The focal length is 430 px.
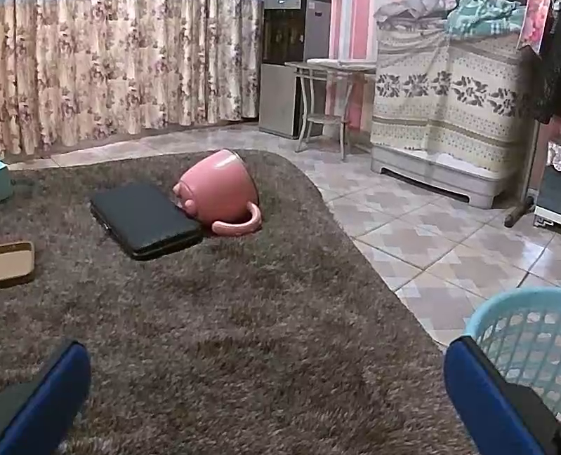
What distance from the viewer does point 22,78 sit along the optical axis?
205.9cm

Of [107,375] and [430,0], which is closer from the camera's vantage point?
[107,375]

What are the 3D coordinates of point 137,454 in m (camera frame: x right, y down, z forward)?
(-0.078, 0.127, 0.208)

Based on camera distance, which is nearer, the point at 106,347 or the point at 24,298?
the point at 106,347

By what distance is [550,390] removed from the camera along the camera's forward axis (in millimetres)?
396

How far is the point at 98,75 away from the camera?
2.40 meters

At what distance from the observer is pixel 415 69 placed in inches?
77.72

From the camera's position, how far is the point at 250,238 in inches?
17.20

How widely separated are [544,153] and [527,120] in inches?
7.38

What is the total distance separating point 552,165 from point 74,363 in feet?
6.77

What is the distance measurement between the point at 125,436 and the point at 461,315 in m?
1.16

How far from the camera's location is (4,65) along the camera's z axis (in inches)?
76.81

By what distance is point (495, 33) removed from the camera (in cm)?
161.0

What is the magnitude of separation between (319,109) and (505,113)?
4.597 ft

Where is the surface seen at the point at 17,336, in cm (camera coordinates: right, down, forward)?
(-20.2, 8.7, 28.3)

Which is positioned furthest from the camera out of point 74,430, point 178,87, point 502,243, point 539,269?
point 178,87

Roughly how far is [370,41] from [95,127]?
6.160ft

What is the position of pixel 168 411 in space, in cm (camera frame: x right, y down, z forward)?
(-6.8, 11.3, 24.2)

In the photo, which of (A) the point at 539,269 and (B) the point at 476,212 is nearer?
(A) the point at 539,269

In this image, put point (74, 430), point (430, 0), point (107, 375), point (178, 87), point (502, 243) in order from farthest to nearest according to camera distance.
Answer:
point (178, 87)
point (430, 0)
point (502, 243)
point (107, 375)
point (74, 430)

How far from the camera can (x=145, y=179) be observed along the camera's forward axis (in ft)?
1.83

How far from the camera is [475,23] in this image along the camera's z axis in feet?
5.39

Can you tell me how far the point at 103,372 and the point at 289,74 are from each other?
279.9 cm
